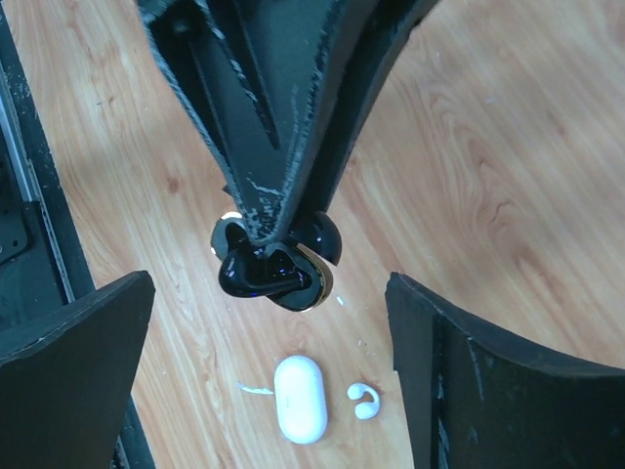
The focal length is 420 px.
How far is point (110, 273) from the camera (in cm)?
41.5
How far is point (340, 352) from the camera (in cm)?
35.3
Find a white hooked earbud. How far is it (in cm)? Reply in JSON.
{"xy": [366, 409], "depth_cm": 32.8}
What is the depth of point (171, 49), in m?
0.128
